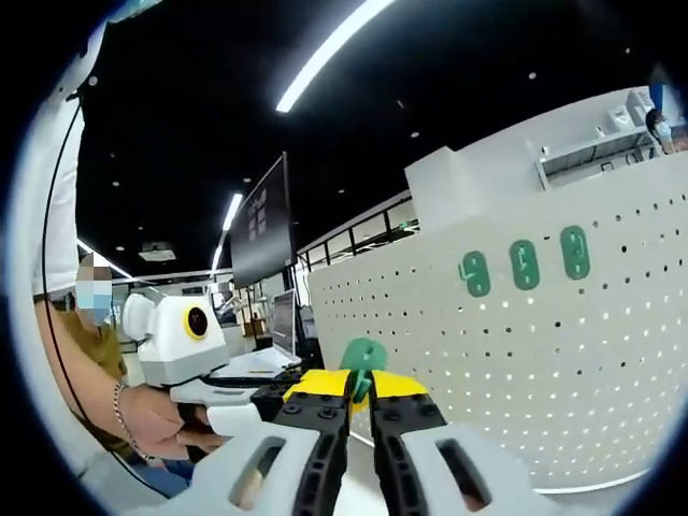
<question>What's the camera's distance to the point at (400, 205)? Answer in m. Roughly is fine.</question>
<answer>The camera is 3.8 m from the point at (400, 205).</answer>
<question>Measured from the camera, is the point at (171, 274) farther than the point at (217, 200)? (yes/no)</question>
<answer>Yes.</answer>
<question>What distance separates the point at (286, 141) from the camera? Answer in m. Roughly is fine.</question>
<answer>It's 2.3 m away.</answer>
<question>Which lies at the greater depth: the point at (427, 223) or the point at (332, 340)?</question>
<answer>The point at (427, 223) is the more distant one.</answer>
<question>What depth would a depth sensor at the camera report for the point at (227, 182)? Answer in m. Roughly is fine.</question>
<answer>About 2.6 m from the camera.</answer>
